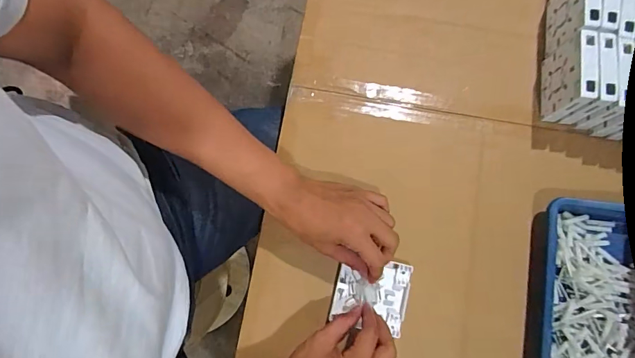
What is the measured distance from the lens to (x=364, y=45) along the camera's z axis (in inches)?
22.38

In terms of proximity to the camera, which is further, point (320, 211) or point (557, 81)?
point (557, 81)

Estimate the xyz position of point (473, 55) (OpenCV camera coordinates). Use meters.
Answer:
(0.224, -0.176, 0.576)

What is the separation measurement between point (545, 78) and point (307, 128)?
1.080 ft

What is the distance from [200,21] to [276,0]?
26.5 centimetres

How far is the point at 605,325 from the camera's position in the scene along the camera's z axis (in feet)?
1.537

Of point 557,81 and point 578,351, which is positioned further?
point 557,81

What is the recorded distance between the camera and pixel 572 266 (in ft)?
1.610

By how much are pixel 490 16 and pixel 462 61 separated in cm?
8.3

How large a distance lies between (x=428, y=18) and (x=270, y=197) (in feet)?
1.179

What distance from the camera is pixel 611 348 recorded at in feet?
1.517

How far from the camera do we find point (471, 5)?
58.5 cm

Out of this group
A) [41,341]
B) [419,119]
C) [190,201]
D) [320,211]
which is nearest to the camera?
[41,341]

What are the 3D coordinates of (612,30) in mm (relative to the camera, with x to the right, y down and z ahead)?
(351, -177, 479)

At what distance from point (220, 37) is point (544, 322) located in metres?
1.232

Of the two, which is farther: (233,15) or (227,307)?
(233,15)

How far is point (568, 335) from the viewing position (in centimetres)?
47.6

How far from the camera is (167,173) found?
0.463 metres

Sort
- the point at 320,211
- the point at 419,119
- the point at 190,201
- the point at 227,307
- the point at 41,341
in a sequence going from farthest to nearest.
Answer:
the point at 227,307 → the point at 419,119 → the point at 190,201 → the point at 320,211 → the point at 41,341

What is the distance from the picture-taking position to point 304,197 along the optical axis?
433mm

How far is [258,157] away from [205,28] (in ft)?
3.587

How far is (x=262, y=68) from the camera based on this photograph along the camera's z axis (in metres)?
1.340

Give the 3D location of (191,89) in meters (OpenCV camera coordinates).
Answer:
(-0.118, -0.084, 0.377)
